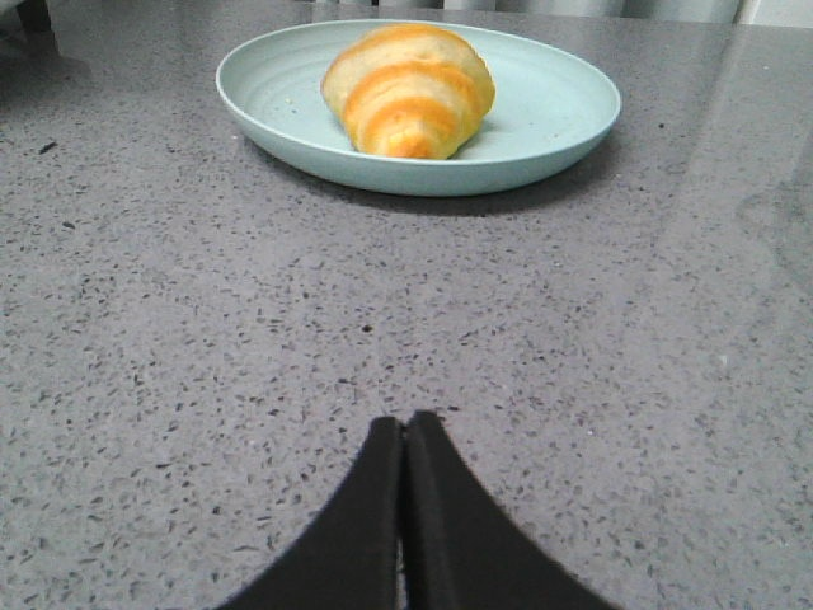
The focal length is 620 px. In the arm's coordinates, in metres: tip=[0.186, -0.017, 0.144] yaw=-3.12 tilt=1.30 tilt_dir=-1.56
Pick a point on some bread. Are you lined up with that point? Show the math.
Bread: at (408, 89)
Spot straight below the gripper: (412, 575)
Gap right in the image ≈ 0.002 m
Gap up in the image ≈ 0.199 m
Image right, in the arm's axes = (cos(yaw), sin(yaw)) = (cos(-3.12), sin(-3.12)) = (-1.000, -0.022)
Image up, in the arm's axes = (-sin(yaw), cos(yaw)) = (0.022, -1.000)
Move = gap right × image right + gap up × image up = 0.002 × (-1.000, -0.022) + 0.199 × (0.022, -1.000) = (0.002, -0.199) m
New position = tip + move = (0.186, -0.017) + (0.002, -0.199) = (0.188, -0.216) m
Distance to move = √(0.002² + (-0.199)²) = 0.199 m
Lined up (within 0.02 m)? 0.199 ≥ 0.02, so no
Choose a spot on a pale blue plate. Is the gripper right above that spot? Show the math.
Pale blue plate: at (557, 104)
Spot straight below the gripper: (412, 575)
Gap right in the image ≈ 0.089 m
Gap up in the image ≈ 0.270 m
Image right, in the arm's axes = (cos(yaw), sin(yaw)) = (cos(-3.12), sin(-3.12)) = (-1.000, -0.022)
Image up, in the arm's axes = (-sin(yaw), cos(yaw)) = (0.022, -1.000)
Move = gap right × image right + gap up × image up = 0.089 × (-1.000, -0.022) + 0.270 × (0.022, -1.000) = (-0.083, -0.272) m
New position = tip + move = (0.186, -0.017) + (-0.083, -0.272) = (0.103, -0.289) m
Distance to move = √((-0.083)² + (-0.272)²) = 0.284 m
Lined up (within 0.02 m)? 0.284 ≥ 0.02, so no
